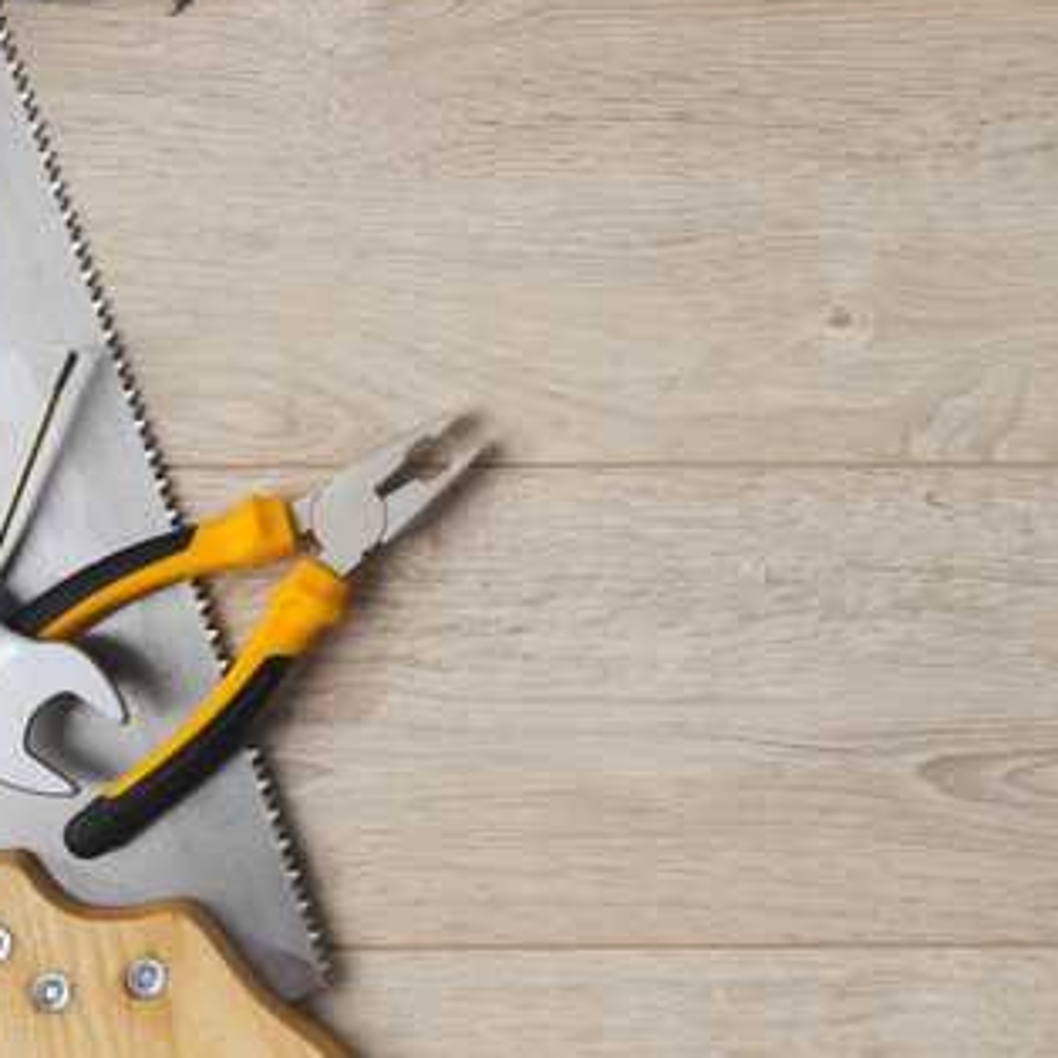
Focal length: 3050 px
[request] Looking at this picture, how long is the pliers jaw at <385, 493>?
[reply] It measures roughly 0.058 m.
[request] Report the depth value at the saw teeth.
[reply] It's about 0.959 m away.
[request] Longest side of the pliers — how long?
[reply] 0.173 m, roughly.
